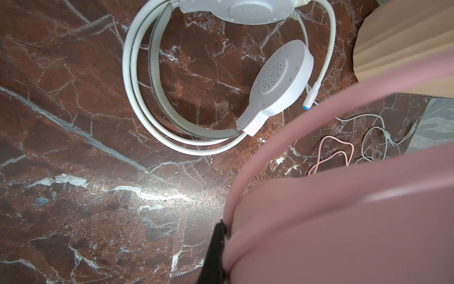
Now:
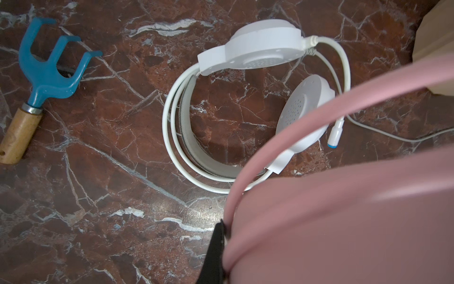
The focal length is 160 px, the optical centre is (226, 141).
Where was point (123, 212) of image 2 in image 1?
[53, 181]
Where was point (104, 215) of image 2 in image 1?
[18, 185]
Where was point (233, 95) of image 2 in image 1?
[210, 48]
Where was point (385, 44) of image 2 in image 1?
[339, 34]
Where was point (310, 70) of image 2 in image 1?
[284, 41]
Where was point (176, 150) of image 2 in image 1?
[138, 103]
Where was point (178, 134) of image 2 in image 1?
[140, 83]
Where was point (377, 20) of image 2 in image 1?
[337, 10]
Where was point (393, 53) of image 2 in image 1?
[342, 44]
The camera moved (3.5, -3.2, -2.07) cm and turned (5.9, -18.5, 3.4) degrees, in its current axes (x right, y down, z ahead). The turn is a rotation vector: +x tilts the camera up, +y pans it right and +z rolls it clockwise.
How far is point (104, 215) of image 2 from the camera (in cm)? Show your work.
Same point in image 1: (18, 185)
Lens distortion: small, but non-square pixels can throw off triangulation
Depth ≈ 26.3 cm
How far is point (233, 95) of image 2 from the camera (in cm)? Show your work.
Same point in image 1: (210, 48)
Lens distortion: small, but non-square pixels can throw off triangulation
Depth ≈ 26.0 cm
